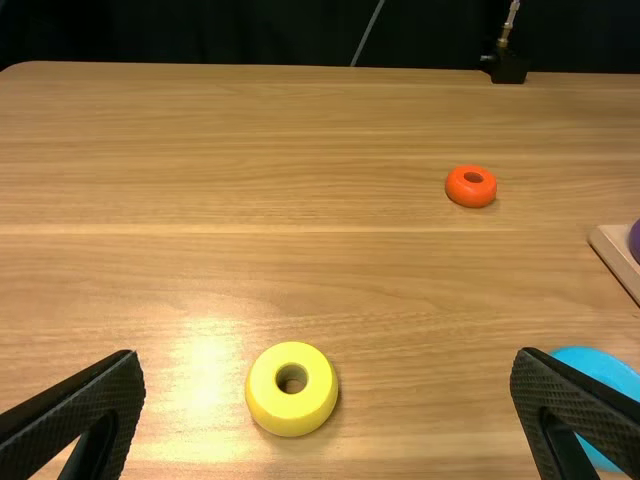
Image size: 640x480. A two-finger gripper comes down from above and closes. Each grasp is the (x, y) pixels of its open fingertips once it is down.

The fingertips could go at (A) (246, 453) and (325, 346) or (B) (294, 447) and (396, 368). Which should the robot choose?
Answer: A

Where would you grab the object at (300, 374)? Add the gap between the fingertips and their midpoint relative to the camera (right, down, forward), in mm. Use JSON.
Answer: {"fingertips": [[226, 402], [356, 390]], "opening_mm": 69, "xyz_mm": [-16, 84, 207]}

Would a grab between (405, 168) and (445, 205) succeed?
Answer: No

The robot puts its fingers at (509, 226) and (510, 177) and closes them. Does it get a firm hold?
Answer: No

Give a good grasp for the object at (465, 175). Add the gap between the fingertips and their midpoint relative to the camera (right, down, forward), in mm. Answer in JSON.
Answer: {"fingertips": [[433, 181], [506, 203]], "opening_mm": 65, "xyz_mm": [129, -40, 346]}

